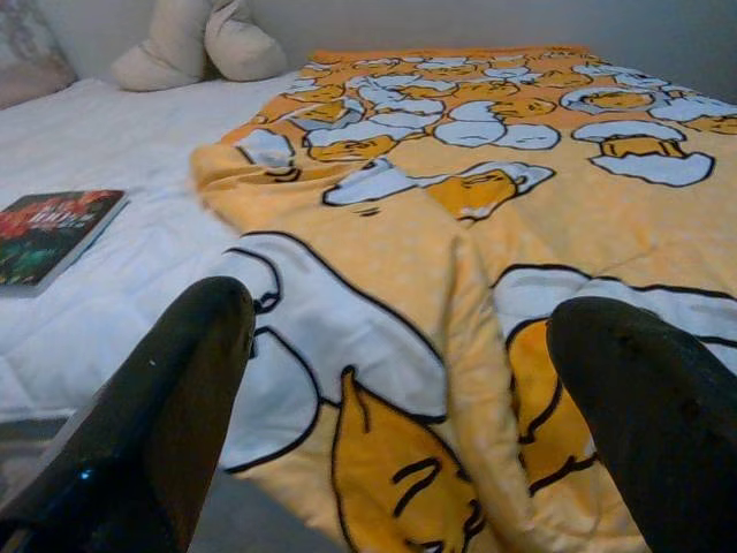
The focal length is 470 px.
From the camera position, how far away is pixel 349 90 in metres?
1.060

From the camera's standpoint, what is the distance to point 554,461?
333mm

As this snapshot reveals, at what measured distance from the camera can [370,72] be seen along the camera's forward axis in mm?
1253

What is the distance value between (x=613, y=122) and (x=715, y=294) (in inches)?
17.55

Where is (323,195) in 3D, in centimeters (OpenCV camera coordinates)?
(-4.7, -8.5, 50.0)

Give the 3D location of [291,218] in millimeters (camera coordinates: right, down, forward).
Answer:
(-74, -57, 464)

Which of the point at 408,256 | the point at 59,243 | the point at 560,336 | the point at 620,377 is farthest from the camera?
the point at 59,243

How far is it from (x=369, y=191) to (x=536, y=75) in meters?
0.799

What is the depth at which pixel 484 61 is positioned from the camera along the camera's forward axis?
1294 millimetres

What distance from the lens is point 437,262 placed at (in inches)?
15.25

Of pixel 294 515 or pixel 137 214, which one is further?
pixel 137 214

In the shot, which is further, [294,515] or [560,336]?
[294,515]

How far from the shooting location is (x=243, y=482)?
1.191 ft

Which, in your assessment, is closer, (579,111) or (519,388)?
(519,388)

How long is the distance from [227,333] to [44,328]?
0.427 metres

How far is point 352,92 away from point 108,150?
0.503 meters

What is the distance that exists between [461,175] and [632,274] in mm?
245

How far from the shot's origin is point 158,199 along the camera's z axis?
610mm

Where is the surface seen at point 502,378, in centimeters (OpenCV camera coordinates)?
(9.7, 7.3, 34.1)

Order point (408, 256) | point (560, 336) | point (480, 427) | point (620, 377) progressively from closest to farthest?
point (620, 377), point (560, 336), point (480, 427), point (408, 256)

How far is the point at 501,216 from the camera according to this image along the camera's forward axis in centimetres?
47.6

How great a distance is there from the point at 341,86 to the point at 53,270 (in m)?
0.796

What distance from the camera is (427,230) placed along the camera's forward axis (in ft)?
1.394
